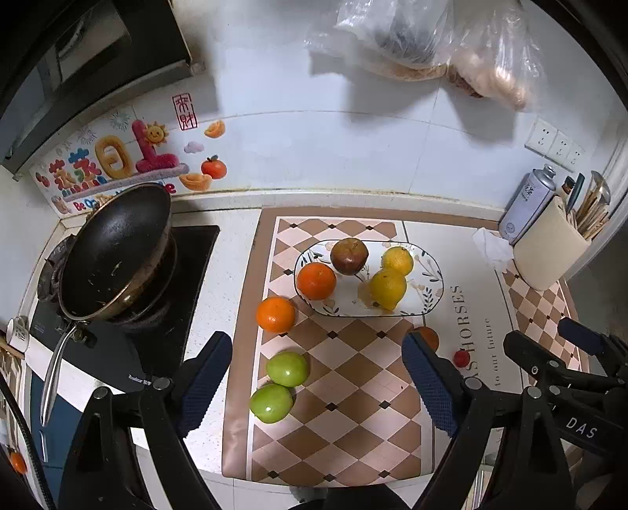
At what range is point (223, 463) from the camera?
25.8 cm

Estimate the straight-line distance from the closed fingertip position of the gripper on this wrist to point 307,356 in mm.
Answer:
260

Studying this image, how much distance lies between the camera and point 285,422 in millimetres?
306

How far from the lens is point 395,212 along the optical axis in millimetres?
548

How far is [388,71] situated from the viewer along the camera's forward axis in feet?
0.86

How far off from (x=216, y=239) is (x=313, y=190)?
0.24 meters

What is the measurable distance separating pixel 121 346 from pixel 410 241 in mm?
654

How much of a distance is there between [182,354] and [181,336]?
0.04 meters

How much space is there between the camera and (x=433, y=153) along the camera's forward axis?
420 millimetres

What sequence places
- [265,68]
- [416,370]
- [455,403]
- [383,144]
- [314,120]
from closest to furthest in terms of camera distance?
[455,403] < [416,370] < [265,68] < [314,120] < [383,144]

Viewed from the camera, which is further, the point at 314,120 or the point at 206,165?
the point at 206,165

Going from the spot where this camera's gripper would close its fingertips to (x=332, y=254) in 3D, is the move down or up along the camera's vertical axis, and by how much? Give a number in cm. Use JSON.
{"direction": "up", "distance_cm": 5.5}

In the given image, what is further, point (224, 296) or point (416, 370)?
point (224, 296)

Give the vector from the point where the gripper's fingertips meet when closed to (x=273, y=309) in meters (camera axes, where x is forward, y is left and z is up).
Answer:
(0.228, 0.063, -0.031)

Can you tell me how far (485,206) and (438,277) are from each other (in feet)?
1.00

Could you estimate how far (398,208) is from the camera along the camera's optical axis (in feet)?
1.79

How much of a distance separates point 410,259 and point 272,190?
0.33 meters

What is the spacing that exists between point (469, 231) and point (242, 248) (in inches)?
21.62

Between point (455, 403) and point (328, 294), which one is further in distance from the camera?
point (328, 294)

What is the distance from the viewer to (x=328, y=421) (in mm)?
307

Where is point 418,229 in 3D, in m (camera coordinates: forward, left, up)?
(0.518, -0.238, 0.086)

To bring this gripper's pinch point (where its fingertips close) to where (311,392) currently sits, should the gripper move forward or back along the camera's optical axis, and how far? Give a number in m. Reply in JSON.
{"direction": "forward", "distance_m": 0.202}

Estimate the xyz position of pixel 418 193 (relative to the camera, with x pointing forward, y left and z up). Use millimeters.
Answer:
(519, -246, 174)

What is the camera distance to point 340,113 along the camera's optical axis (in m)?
0.37

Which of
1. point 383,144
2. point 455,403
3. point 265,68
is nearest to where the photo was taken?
point 455,403

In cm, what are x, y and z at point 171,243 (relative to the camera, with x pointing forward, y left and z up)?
(41.4, 28.5, 4.6)

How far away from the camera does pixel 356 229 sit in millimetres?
515
